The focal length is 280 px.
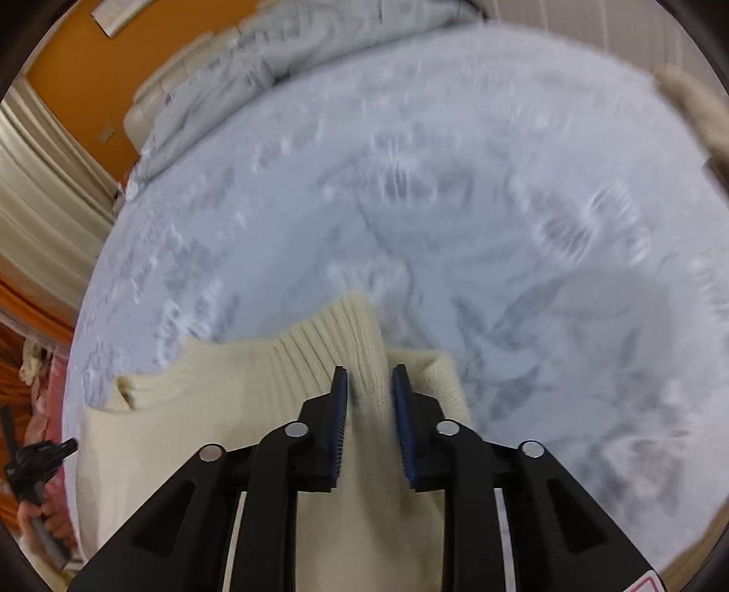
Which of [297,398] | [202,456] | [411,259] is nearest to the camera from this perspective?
[202,456]

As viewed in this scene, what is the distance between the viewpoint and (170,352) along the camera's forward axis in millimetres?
226

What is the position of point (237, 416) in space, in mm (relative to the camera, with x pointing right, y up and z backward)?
(-82, -70, -156)

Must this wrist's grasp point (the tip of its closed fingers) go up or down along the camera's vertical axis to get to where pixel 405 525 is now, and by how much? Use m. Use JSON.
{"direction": "down", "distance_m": 0.062}

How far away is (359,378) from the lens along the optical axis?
0.13 m

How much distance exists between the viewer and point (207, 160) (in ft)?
1.60

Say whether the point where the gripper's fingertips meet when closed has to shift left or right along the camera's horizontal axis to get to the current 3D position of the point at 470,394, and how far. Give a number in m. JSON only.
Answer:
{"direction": "right", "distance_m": 0.049}

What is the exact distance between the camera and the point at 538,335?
0.12 metres

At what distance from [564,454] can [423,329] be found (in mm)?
100

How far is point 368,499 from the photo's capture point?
0.11 m

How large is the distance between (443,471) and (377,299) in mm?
114

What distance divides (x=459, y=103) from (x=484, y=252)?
0.23 metres

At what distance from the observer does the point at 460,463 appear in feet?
0.20

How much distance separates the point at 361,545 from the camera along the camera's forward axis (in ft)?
0.32

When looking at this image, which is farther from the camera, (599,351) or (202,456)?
(599,351)

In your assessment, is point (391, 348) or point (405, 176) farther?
point (405, 176)

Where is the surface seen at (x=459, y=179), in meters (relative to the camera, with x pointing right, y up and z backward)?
(0.071, 0.096, -0.191)

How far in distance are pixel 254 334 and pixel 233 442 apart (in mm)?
79

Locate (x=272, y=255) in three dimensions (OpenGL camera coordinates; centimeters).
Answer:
(-7.8, 4.3, -22.5)

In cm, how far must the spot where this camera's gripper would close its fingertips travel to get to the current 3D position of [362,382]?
0.4

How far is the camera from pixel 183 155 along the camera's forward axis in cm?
67.3

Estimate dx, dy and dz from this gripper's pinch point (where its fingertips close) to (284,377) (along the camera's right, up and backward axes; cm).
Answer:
(-4.8, -0.5, -2.5)

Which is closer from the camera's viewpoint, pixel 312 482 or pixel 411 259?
pixel 312 482

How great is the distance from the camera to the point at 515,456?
0.06 m

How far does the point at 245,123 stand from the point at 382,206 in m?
0.57

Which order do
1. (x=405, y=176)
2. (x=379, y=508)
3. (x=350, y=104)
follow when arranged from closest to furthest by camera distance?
(x=379, y=508)
(x=405, y=176)
(x=350, y=104)

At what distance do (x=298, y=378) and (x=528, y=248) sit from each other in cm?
15.4
